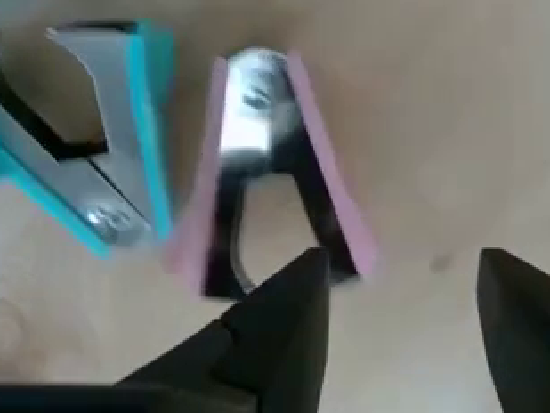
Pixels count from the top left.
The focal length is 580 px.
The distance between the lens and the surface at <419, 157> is 14.4 centimetres.
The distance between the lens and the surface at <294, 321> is 7.5 centimetres.
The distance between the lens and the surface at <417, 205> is 15.0 centimetres.
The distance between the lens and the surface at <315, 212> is 13.2 centimetres.
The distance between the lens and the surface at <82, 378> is 17.5 centimetres.
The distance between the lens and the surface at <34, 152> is 12.0 centimetres.
